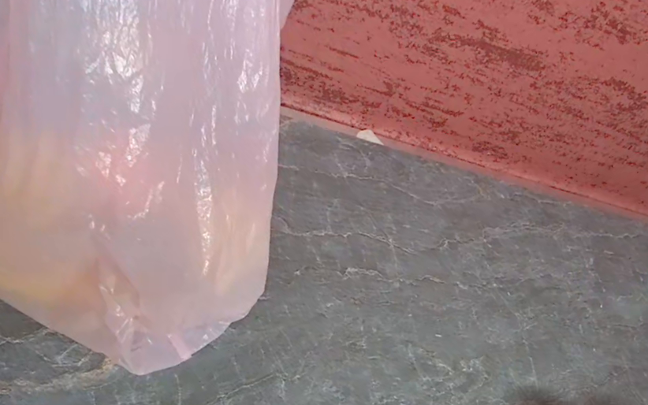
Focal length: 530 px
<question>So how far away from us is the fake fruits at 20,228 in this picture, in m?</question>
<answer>Its depth is about 0.285 meters.</answer>
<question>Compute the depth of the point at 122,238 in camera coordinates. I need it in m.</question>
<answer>The point at 122,238 sits about 0.275 meters away.</answer>
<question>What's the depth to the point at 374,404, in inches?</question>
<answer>It's about 16.4 inches away.</answer>
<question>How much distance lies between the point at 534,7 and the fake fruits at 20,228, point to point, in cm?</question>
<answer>Around 46.4 centimeters.</answer>
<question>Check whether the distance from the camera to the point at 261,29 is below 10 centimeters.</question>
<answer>nope</answer>
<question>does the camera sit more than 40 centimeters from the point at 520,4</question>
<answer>yep</answer>
